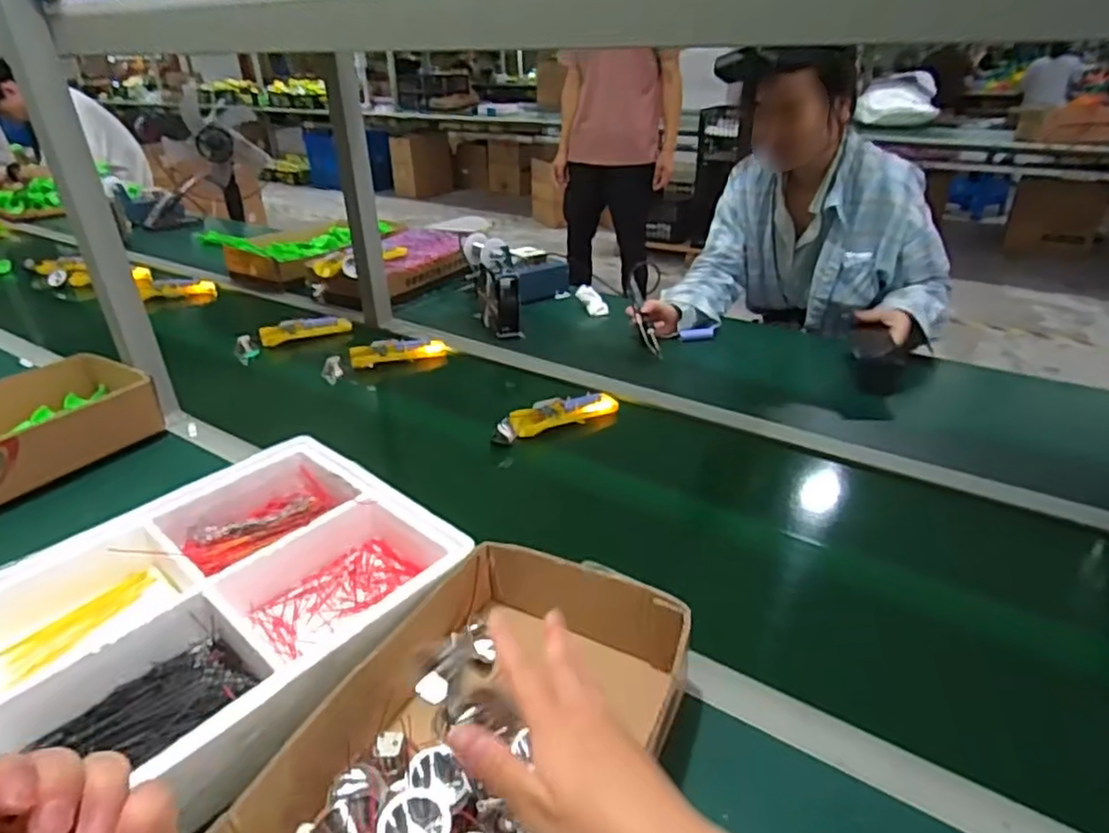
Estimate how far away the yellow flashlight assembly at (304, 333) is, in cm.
128.9
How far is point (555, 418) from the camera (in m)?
0.970
